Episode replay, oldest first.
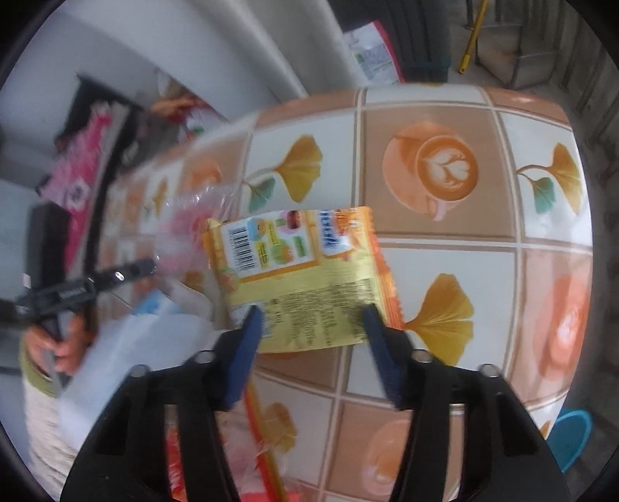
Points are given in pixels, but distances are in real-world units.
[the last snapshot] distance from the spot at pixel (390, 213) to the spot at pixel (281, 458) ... 22 cm
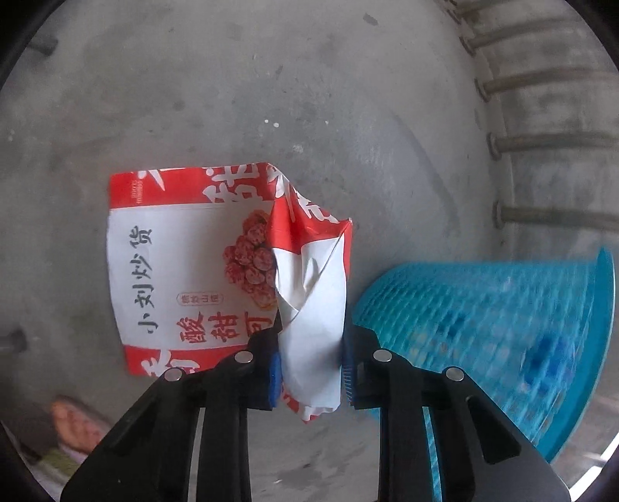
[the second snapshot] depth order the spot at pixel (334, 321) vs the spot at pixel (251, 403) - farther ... the spot at pixel (334, 321)
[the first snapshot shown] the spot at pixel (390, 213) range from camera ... 15 cm
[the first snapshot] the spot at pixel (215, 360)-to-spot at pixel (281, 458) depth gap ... 8 cm
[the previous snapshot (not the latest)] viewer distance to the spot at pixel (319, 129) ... 19 cm
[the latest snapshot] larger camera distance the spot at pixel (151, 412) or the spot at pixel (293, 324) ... the spot at pixel (293, 324)
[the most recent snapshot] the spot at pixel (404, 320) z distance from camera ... 18 cm
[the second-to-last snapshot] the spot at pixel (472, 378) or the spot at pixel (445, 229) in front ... the spot at pixel (472, 378)
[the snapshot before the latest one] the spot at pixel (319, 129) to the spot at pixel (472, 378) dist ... 21 cm
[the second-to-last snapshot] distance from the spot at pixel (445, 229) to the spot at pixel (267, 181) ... 15 cm
